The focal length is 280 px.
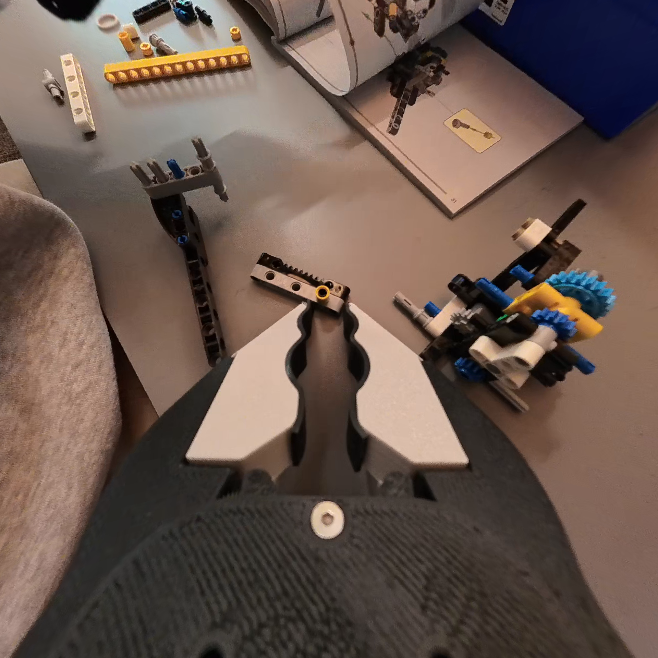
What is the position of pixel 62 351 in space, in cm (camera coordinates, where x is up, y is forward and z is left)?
(-1.2, 14.3, 13.8)

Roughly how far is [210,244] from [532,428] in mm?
204

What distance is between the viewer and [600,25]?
160 millimetres

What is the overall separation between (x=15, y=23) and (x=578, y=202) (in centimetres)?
41.5

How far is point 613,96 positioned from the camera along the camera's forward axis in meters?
0.173

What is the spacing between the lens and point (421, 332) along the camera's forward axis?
0.154 meters

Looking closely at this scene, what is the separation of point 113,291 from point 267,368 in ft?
0.423

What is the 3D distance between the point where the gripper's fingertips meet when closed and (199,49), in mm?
230

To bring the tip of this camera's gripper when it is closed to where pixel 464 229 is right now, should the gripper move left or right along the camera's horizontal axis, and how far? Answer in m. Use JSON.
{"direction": "right", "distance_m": 0.084}

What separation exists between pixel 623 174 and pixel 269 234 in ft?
0.775

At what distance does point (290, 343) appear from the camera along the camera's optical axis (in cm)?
10.1

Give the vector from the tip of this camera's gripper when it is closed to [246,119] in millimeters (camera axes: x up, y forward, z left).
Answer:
(133, 41, 58)

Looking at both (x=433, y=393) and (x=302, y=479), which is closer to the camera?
(x=433, y=393)

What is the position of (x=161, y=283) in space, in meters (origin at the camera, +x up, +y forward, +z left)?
(0.026, 0.160, 0.097)

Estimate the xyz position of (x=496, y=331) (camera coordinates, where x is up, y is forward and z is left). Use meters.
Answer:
(-0.001, 0.108, -0.065)

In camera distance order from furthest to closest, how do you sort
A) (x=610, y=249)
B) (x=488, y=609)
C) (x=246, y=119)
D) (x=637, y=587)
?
(x=246, y=119) > (x=610, y=249) > (x=637, y=587) > (x=488, y=609)

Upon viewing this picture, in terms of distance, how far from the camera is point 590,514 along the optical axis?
0.130 metres

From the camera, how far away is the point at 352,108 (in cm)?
19.4

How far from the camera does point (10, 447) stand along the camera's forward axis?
0.131 meters

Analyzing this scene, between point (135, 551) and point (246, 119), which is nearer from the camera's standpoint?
point (135, 551)

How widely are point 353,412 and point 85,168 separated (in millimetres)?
234

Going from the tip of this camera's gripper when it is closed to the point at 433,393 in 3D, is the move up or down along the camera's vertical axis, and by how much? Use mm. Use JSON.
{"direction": "down", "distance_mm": 33}

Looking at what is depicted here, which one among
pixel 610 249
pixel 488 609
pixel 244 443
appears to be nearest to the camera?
pixel 488 609

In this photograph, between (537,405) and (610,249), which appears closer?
(537,405)

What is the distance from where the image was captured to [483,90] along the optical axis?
19.9 centimetres

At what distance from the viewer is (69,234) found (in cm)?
15.7

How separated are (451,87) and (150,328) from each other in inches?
10.25
